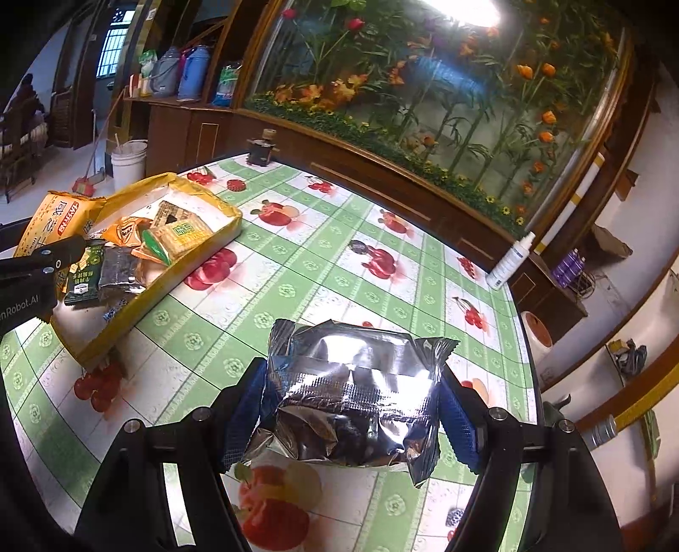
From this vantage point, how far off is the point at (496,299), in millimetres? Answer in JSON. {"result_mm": 550}
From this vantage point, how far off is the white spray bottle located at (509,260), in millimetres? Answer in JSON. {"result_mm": 531}
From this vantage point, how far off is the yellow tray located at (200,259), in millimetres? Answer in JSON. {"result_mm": 285}
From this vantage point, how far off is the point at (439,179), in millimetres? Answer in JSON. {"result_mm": 1158}
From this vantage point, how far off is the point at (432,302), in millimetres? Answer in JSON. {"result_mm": 431}
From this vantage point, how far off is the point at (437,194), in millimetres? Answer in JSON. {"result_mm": 1150}
